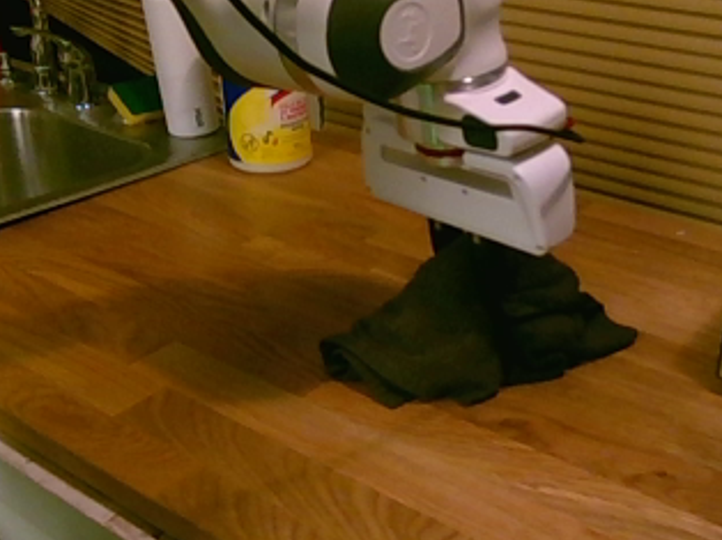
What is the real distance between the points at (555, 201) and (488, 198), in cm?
5.3
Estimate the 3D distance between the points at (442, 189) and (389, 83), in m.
0.155
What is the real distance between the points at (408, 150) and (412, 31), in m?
0.171
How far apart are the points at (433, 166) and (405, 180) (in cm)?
3.7
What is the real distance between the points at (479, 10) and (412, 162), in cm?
14.3
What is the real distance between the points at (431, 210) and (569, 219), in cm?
12.1
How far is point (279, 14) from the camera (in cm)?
54.3
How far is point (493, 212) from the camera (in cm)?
66.5
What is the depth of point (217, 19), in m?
0.578
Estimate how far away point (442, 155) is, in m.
0.662
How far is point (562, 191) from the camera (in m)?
0.638
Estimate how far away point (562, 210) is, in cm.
64.2
